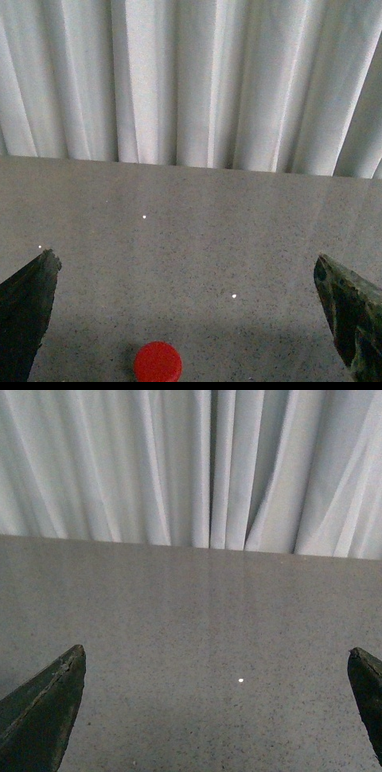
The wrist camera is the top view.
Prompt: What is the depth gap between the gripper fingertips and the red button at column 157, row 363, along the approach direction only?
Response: 7.0 cm

